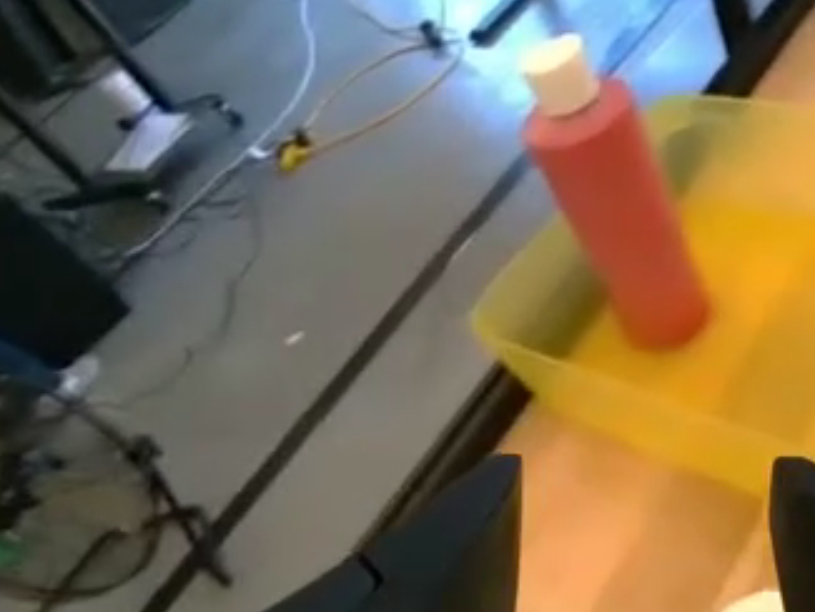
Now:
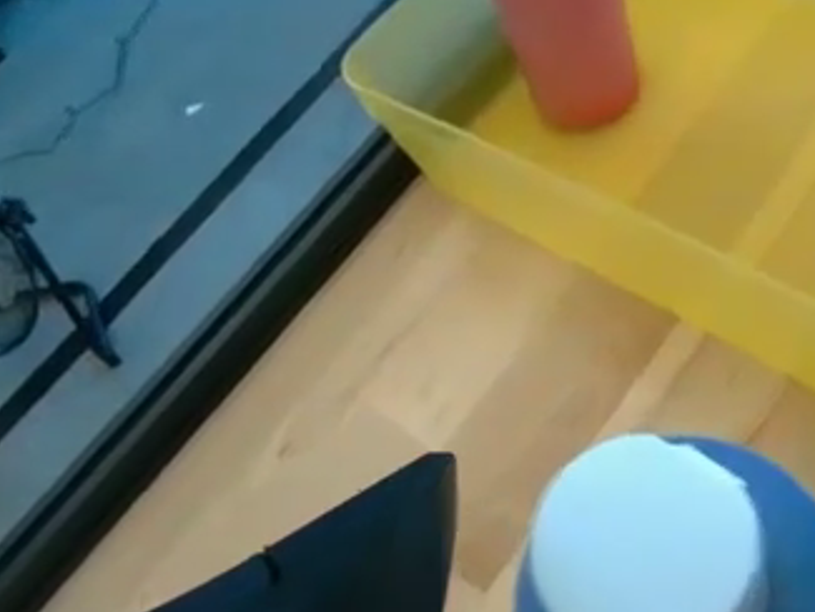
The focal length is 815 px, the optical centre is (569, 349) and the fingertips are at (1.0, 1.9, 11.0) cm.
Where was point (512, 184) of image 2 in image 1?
[612, 402]
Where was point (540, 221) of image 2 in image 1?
[638, 431]
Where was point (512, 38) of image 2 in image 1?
[601, 280]
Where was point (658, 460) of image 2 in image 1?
[773, 607]
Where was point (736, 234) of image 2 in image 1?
[805, 428]
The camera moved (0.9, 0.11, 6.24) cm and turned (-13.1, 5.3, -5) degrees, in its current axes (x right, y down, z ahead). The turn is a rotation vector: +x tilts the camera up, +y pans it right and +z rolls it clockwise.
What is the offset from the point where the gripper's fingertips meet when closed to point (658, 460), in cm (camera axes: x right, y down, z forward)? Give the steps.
Same point in image 1: (773, 607)
Lens distortion: small
Corrected for the turn = (773, 607) rotated by (13.1, -5.3, 5) degrees = (673, 422)
Disparity in y = 422 - 460 = -38 px
Pixels from centre = 422 - 349 = 73 px
Depth = (focal length × move down - pixels from centre × move ahead) / disparity = (815 × 0.11 - 73 × 6.24) / (-38) = (89.65 - 455.52) / (-38) = -365.87 / (-38) = 9.6 cm
Right of the camera = (x - centre x) × depth / focal length = (658 - 569) × 9.6 / 815 = 1.0 cm
Down from the camera = (y - centre y) × depth / focal length = (460 - 349) × 9.6 / 815 = 1.3 cm
Offset = (right, down, depth) - fingertips = (1.0, 1.3, 9.6) - (1.0, 1.9, 11.0) = (0.0, -0.6, -1.4) cm
Between the fingers? maybe
